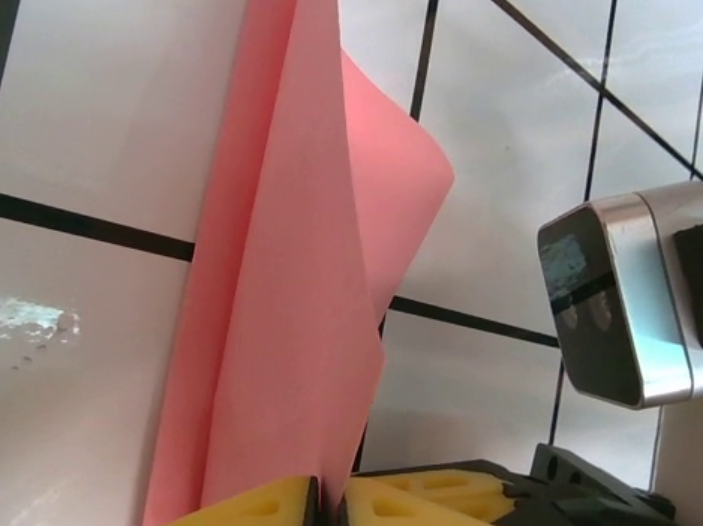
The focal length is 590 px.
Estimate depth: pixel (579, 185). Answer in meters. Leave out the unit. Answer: 0.228
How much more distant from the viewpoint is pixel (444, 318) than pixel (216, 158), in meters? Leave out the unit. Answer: 0.052
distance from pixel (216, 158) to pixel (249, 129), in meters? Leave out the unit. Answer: 0.011
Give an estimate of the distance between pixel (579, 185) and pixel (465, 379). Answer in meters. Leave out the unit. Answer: 0.094
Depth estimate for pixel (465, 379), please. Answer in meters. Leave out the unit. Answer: 0.184
